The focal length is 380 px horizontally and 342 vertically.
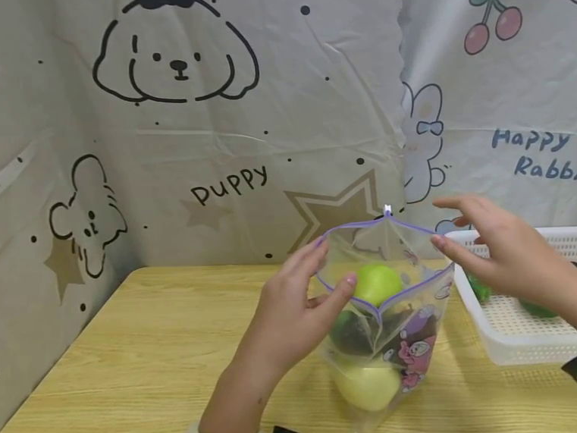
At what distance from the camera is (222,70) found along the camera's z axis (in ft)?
1.950

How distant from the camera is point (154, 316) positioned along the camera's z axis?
26.91 inches

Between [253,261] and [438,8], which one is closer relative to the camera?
[438,8]

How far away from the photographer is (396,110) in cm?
59.3

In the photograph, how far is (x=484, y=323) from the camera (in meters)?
0.458

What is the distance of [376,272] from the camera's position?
499 millimetres

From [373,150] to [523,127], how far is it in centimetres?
28.8

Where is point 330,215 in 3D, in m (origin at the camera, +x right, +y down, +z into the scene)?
(0.097, -0.002, 0.867)

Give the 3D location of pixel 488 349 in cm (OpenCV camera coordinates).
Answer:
(29.2, 22.0, 51.7)

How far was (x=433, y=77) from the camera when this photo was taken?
56.9 cm

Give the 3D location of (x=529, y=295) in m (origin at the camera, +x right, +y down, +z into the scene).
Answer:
(0.205, 0.076, 0.292)

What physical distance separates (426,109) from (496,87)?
0.445 feet

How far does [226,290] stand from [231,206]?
0.546 ft

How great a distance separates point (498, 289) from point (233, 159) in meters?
0.484

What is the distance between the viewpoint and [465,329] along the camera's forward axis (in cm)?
56.8

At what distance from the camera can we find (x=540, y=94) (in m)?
0.588

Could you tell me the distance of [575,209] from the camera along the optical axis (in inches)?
25.47

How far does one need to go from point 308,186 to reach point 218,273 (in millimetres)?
263

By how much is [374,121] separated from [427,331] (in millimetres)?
367
